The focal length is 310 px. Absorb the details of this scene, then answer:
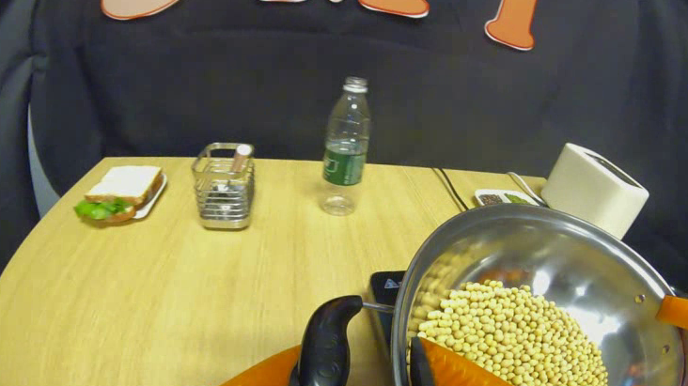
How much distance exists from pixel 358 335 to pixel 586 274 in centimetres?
23.8

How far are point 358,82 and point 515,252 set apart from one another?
315mm

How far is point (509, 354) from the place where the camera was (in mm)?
155

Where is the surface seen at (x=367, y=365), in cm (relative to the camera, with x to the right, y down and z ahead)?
(2.0, 19.4, 25.2)

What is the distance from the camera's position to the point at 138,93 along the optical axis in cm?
58.6

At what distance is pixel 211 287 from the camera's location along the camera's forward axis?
324mm

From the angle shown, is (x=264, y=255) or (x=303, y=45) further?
(x=303, y=45)

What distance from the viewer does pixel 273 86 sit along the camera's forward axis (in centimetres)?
63.0

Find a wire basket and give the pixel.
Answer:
[223, 186]

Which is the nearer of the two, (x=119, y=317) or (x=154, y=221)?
(x=119, y=317)

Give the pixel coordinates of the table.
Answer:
(136, 310)

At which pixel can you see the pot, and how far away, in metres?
(588,282), 0.191 metres

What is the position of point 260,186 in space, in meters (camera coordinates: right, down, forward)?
(-0.152, -0.014, 0.536)

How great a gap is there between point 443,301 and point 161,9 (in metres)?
0.792

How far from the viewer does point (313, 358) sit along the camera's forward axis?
0.099 meters

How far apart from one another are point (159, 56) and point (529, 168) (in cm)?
109.7

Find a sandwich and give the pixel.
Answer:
(117, 196)

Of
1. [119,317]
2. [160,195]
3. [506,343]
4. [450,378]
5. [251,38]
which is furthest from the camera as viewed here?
[251,38]

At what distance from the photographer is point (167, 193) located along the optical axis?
0.475 metres

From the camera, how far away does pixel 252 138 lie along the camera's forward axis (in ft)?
2.309

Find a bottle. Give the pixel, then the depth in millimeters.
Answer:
(345,145), 425 millimeters

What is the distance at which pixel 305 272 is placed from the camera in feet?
1.212
